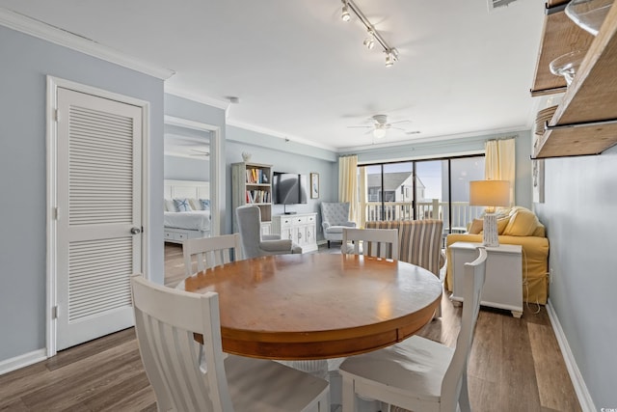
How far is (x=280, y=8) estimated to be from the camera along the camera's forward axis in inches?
77.9

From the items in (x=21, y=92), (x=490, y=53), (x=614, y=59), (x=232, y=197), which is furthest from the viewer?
(x=232, y=197)

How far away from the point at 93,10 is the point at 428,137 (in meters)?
5.63

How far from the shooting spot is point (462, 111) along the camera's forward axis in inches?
170

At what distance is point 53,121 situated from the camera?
2.27 m

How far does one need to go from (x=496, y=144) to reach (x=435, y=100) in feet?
7.90

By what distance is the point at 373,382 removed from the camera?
1077 mm

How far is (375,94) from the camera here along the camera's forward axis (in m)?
3.59

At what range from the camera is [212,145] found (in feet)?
12.6

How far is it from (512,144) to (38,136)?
6403mm

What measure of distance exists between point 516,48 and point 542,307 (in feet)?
8.25

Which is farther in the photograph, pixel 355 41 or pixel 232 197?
pixel 232 197

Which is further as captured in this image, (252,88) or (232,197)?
(232,197)

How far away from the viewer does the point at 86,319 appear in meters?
2.46

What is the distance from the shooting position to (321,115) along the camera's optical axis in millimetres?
4500

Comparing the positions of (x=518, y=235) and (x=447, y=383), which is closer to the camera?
(x=447, y=383)

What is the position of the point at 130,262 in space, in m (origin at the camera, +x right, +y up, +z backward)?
(-1.62, -0.52, -2.74)

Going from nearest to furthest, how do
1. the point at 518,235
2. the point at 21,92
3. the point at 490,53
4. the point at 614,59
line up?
the point at 614,59 < the point at 21,92 < the point at 490,53 < the point at 518,235

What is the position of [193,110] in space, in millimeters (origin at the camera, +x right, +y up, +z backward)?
(-1375, 1139, -3586)

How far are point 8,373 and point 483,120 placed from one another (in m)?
6.12

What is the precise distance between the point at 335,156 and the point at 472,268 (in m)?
6.77

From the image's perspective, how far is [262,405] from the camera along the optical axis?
97cm

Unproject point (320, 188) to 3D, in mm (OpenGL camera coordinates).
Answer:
(296, 426, -7371)
